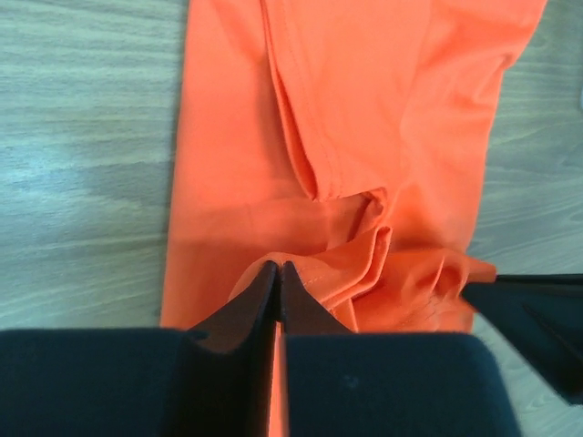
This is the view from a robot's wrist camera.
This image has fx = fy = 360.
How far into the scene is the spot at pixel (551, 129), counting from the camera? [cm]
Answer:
32.5 centimetres
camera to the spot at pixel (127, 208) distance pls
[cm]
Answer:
17.5 centimetres
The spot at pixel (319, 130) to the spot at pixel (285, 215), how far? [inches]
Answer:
2.0 inches
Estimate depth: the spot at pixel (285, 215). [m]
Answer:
0.207 metres
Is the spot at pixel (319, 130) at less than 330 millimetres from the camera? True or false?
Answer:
true
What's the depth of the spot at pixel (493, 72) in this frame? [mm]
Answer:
245 millimetres
